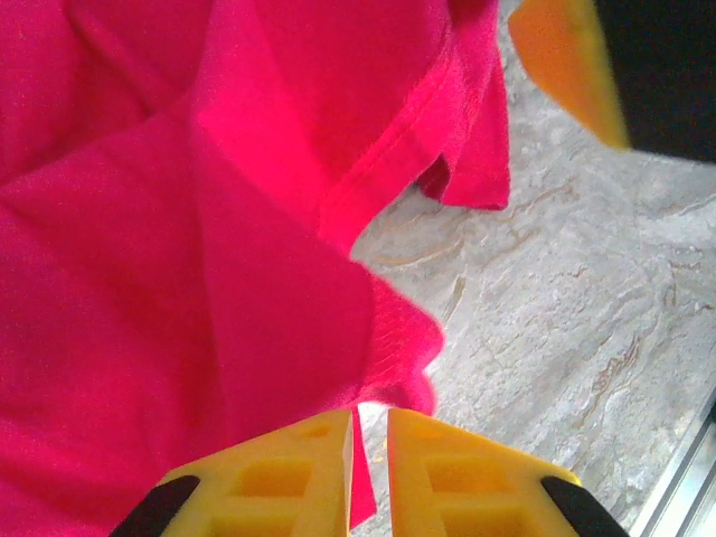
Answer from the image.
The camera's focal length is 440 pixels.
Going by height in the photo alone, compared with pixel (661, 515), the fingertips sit higher.
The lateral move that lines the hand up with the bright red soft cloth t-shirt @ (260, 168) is 3.2 centimeters left.
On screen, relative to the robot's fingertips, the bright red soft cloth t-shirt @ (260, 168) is higher.
